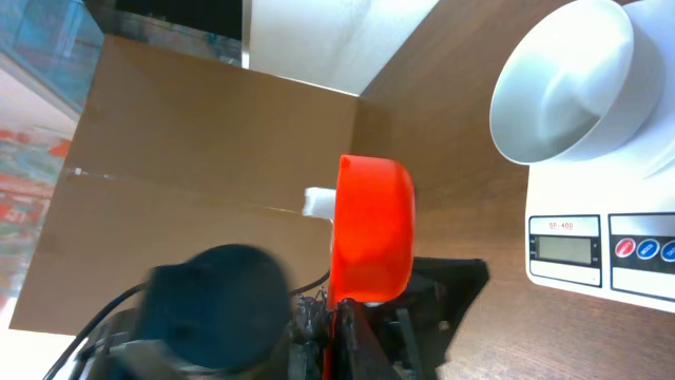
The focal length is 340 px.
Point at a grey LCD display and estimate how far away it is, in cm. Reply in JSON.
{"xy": [556, 248], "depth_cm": 29.5}
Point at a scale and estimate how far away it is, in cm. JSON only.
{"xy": [601, 200], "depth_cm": 26.0}
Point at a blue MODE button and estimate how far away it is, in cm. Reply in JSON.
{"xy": [648, 247], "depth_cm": 22.8}
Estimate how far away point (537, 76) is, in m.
0.300
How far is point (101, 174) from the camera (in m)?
0.917
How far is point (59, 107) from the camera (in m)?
1.832
